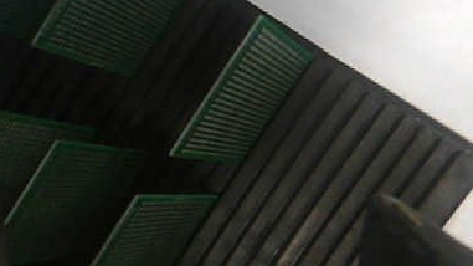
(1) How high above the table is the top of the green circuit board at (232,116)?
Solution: 0.097 meters
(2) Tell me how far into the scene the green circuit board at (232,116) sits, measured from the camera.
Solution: 0.248 meters
